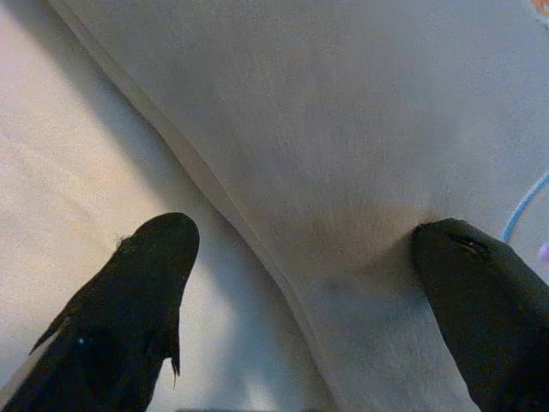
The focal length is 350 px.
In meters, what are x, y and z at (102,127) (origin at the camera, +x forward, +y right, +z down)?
(0.189, -0.093, -0.043)

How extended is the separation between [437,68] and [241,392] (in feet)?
0.482

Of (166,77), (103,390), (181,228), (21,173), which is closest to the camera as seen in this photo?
(103,390)

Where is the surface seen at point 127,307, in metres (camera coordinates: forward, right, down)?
(0.064, -0.027, 0.018)

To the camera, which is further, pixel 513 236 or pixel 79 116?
pixel 79 116

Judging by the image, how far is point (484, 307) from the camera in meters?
0.069

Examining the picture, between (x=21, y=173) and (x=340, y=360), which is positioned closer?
(x=340, y=360)

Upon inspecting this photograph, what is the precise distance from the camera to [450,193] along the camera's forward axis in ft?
0.335

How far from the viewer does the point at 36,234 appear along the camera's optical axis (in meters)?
0.162

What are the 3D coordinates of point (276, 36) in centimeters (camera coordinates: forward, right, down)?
(11.1, 0.0, -5.4)

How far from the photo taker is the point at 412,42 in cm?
10.8

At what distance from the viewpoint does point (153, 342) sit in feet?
0.238

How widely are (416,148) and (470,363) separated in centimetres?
5.7

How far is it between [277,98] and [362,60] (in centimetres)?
2.8

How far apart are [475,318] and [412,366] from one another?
3.8cm

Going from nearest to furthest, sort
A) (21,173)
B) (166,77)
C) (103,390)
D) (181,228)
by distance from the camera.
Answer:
(103,390), (181,228), (166,77), (21,173)

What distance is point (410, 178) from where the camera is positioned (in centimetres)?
10.3

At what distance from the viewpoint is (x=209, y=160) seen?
0.128 meters

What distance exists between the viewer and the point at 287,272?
4.23 inches

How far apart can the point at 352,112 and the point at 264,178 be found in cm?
3.4

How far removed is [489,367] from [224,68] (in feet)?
0.360

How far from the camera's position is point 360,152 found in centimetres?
10.3
